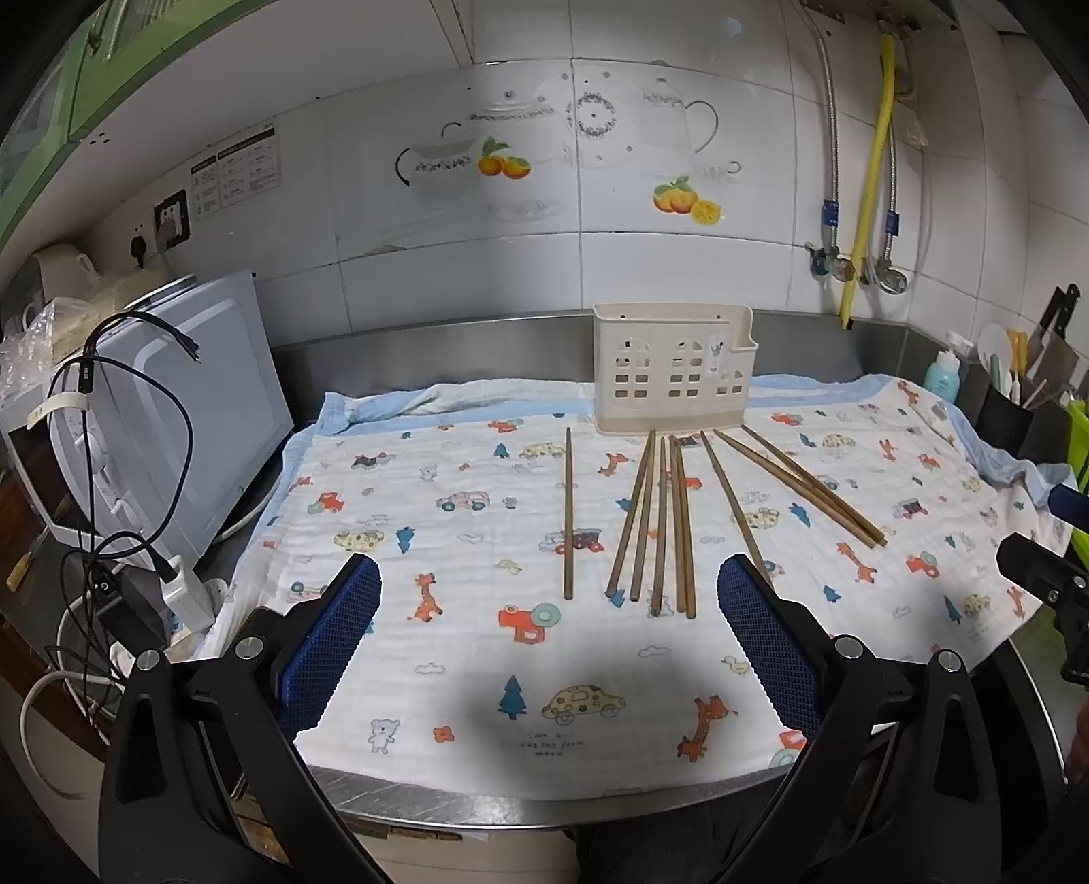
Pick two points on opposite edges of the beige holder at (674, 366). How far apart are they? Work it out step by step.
True size ≈ 15.6 cm
Opposite edges: (675, 303), (676, 432)
Size in the image = √((676 − 675)² + (432 − 303)²) = 129 px
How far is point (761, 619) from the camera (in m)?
0.082
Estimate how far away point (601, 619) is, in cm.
28.5
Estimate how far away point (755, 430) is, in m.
0.488
